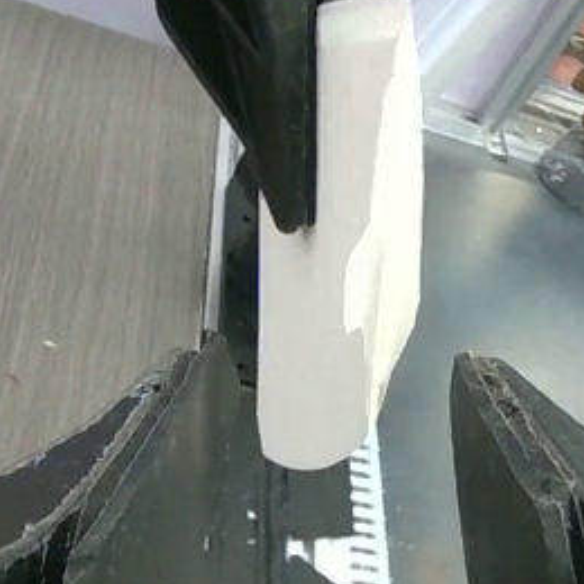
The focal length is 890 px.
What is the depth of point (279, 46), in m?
0.19
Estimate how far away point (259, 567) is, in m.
0.52
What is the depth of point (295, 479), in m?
0.57
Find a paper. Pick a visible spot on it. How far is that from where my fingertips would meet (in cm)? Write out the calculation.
Where the fingertips would meet: pixel (336, 366), depth: about 14.9 cm
Paper: pixel (338, 281), depth: about 19.2 cm
Forward = object depth - fingertip depth = 19.2 - 14.9 = 4.3 cm
Right of the fingertips: about -0.1 cm
Down from the fingertips: about -1.3 cm
Distance = sqrt(forward^2 + right^2 + down^2) = sqrt(4.3^2 + (-0.1)^2 + (-1.3)^2) = 4.5 cm
